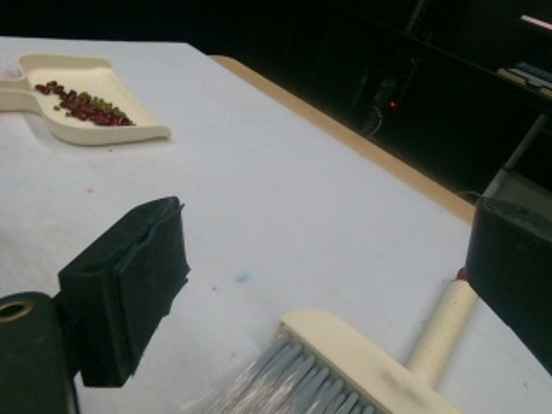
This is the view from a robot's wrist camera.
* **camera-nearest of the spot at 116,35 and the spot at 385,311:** spot at 385,311
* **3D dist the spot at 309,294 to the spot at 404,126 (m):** 1.9
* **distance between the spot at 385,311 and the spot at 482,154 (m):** 1.6
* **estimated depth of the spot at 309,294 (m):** 0.3
